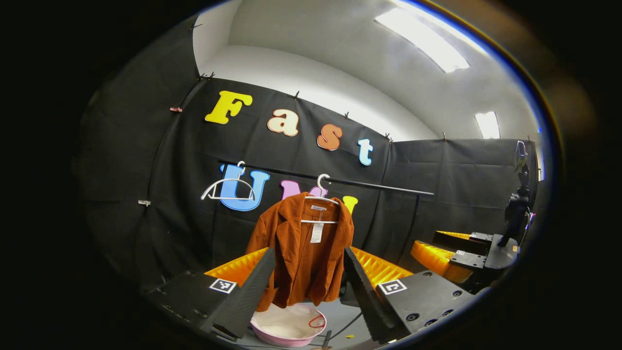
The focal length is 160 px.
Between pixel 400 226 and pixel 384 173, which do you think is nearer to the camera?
pixel 400 226

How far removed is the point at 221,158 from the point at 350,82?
194.8 cm

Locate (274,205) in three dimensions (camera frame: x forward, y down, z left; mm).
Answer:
(465, 100, 112)

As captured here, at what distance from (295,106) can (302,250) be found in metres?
1.162

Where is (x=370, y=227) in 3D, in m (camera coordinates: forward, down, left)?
(1.196, 0.482, -0.508)

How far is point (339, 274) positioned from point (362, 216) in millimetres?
729

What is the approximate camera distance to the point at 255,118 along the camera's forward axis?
1014 millimetres

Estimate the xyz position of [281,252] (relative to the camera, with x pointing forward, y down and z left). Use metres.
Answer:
(0.434, 0.270, 0.093)

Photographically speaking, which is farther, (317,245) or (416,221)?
(416,221)

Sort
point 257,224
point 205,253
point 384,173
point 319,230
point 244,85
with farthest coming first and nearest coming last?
point 384,173, point 244,85, point 205,253, point 319,230, point 257,224

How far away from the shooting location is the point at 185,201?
79.5 cm

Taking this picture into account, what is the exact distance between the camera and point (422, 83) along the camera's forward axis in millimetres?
1375

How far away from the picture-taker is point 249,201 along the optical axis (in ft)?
2.977

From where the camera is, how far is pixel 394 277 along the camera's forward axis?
0.263 ft

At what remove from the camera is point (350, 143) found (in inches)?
49.67

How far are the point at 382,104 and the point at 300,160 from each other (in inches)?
64.35

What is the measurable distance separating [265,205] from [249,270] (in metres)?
0.894

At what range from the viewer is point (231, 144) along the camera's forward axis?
929mm

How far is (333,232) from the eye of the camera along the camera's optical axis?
57.0cm

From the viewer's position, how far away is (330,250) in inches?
21.33

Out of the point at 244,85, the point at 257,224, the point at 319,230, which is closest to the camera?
the point at 257,224

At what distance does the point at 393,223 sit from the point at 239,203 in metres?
1.127

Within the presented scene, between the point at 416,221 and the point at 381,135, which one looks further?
the point at 381,135
